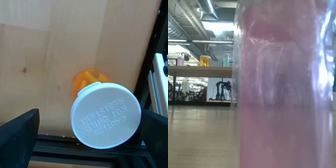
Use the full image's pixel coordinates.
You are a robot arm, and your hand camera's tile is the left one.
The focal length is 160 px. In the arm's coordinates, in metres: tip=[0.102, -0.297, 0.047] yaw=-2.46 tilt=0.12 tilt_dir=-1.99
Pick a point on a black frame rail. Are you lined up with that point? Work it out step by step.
Black frame rail: pixel (152, 53)
Spot straight below the gripper: (87, 116)
Error right in the picture ≈ 0.076 m
Error up in the picture ≈ 0.039 m
Picture right, in the arm's axes = (cos(yaw), sin(yaw)) = (cos(-2.46), sin(-2.46)) = (-0.777, -0.630)
Picture up, in the arm's axes = (-sin(yaw), cos(yaw)) = (0.630, -0.777)
Move = error right × picture right + error up × picture up = 0.076 × (-0.777, -0.630) + 0.039 × (0.630, -0.777) = (-0.034, -0.078) m
Goal = tip + move = (0.102, -0.297) + (-0.034, -0.078) = (0.068, -0.375) m
Distance to move = √((-0.034)² + (-0.078)²) = 0.085 m
Lined up (within 0.02 m)? 0.085 ≥ 0.02, so no
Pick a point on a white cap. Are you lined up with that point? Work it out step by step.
White cap: pixel (106, 115)
Spot straight below the gripper: (87, 116)
Error right in the picture ≈ 0.009 m
Error up in the picture ≈ 0.008 m
Picture right, in the arm's axes = (cos(yaw), sin(yaw)) = (cos(-2.46), sin(-2.46)) = (-0.777, -0.630)
Picture up, in the arm's axes = (-sin(yaw), cos(yaw)) = (0.630, -0.777)
Move = error right × picture right + error up × picture up = 0.009 × (-0.777, -0.630) + 0.008 × (0.630, -0.777) = (-0.002, -0.012) m
Goal = tip + move = (0.102, -0.297) + (-0.002, -0.012) = (0.100, -0.309) m
Distance to move = √((-0.002)² + (-0.012)²) = 0.012 m
Lined up (within 0.02 m)? 0.012 < 0.02, so yes
